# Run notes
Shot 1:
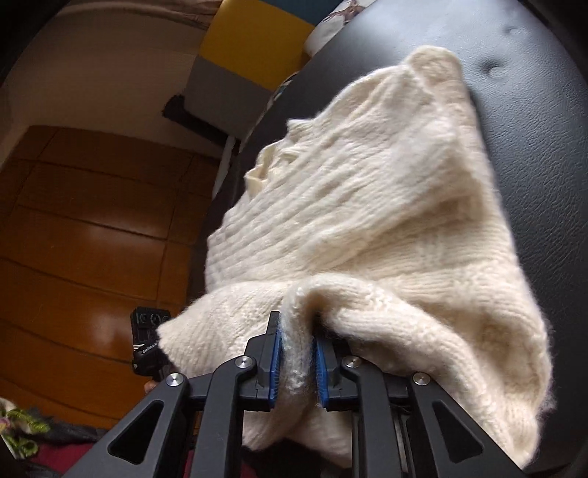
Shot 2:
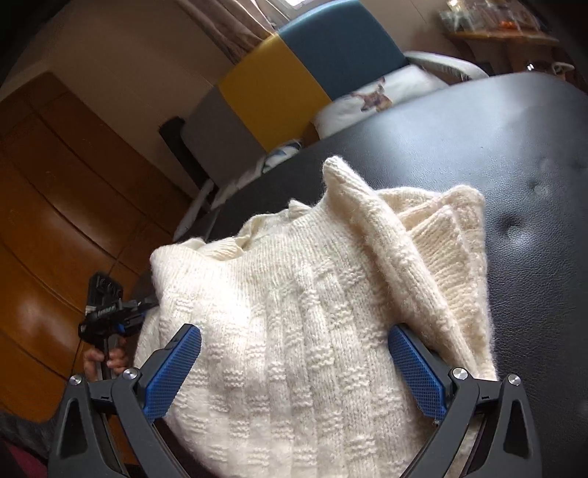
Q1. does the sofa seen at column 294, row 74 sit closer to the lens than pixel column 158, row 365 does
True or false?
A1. False

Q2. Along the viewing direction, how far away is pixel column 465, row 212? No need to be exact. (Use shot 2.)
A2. Around 0.10 metres

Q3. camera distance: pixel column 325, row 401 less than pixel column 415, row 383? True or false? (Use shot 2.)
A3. False

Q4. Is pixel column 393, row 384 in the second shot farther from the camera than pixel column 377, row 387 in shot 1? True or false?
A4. True

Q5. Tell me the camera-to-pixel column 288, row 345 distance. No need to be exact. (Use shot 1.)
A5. Around 0.10 metres

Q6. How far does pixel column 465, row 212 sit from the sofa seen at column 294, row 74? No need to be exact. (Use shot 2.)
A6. Around 0.89 metres

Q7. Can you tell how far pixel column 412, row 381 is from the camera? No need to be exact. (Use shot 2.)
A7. Around 0.08 metres

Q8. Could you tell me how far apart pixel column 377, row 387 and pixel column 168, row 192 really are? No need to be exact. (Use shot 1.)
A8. Around 1.66 metres

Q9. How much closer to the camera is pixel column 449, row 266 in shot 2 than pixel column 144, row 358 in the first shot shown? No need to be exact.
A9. 0.17 metres

